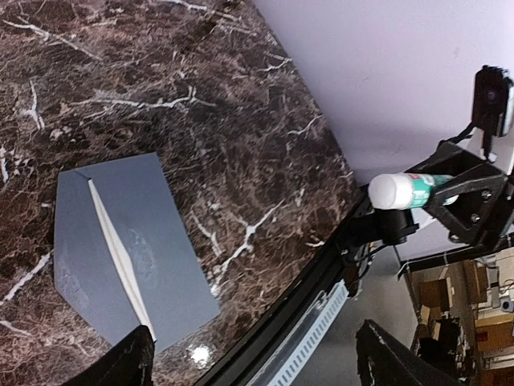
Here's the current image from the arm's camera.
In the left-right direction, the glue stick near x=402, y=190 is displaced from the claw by 0.086 meters to the right.
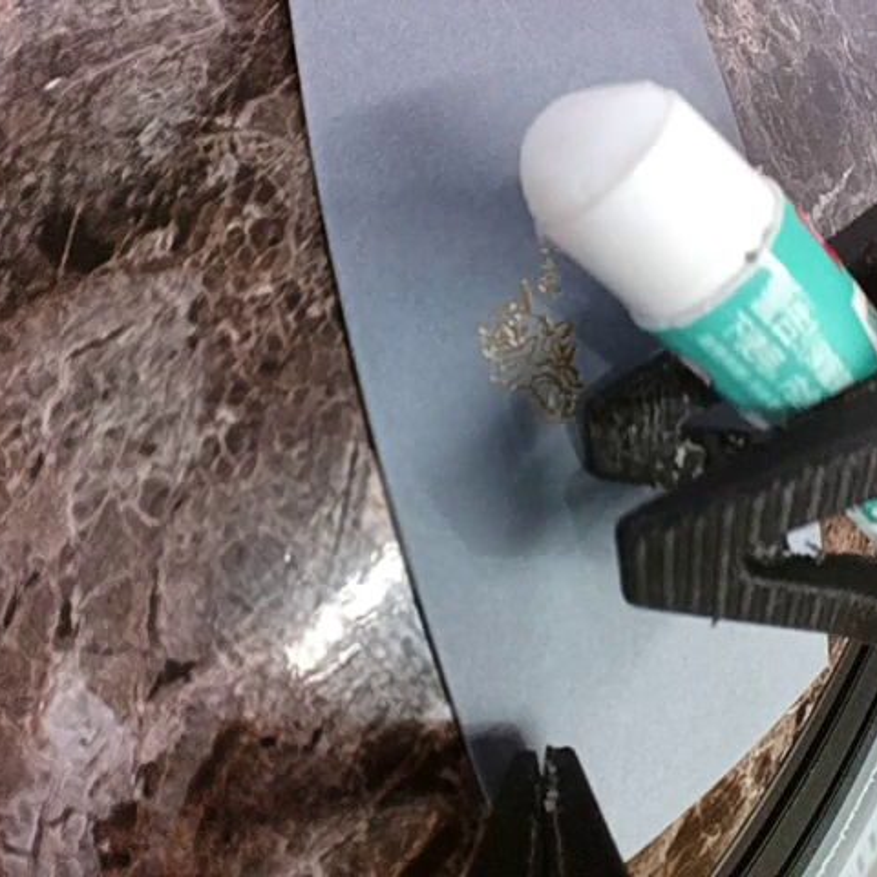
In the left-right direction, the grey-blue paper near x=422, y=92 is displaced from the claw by 0.020 meters to the left.
